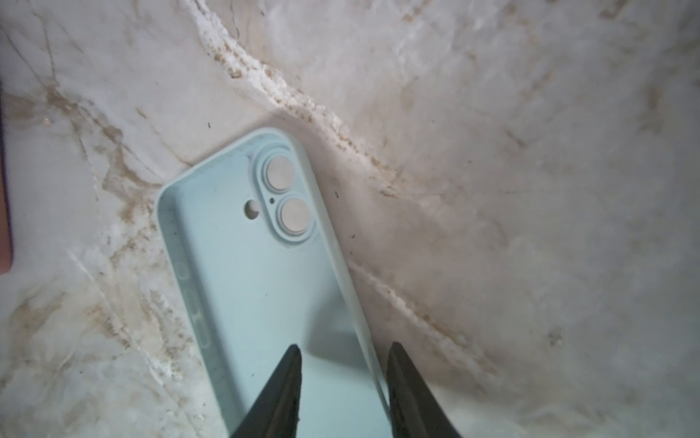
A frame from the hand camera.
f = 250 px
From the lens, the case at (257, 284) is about 11.0 centimeters away.
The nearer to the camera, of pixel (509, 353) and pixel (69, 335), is pixel (509, 353).
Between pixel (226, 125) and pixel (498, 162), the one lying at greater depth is pixel (226, 125).
